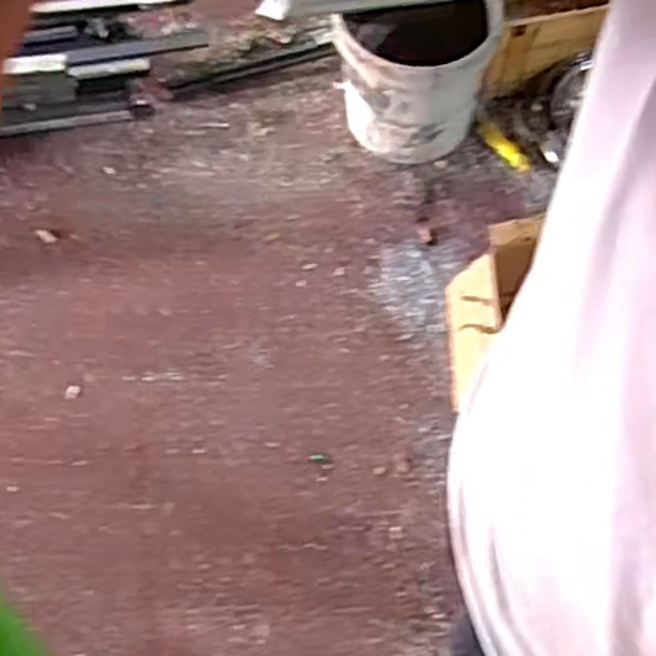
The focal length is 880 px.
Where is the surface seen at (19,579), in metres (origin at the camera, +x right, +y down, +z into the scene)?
(-0.476, 0.385, 1.423)

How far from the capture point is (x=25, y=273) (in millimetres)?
1645

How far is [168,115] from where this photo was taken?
1.77m

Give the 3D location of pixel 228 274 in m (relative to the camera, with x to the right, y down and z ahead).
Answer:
(-0.183, -0.099, 1.619)

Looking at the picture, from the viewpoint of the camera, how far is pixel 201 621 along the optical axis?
1.39 metres

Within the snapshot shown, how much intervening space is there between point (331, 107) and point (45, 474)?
87.7cm

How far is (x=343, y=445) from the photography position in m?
1.50

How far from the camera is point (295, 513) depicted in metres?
1.47

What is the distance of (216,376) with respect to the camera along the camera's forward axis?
1.56 meters

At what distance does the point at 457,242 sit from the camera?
1640 mm

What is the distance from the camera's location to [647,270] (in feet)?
0.95

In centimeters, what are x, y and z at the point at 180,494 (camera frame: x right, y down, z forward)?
(-24.0, 26.9, 147.5)

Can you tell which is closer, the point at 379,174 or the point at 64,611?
the point at 64,611

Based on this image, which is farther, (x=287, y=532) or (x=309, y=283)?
(x=309, y=283)

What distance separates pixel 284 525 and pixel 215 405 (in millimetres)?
237

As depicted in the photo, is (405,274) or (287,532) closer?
(287,532)

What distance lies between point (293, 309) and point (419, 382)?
10.31 inches

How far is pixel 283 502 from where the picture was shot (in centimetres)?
147.2

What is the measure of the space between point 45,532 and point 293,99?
3.068 feet

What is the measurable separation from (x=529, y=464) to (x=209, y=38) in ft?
5.05

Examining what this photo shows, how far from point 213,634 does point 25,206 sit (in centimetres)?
86.5
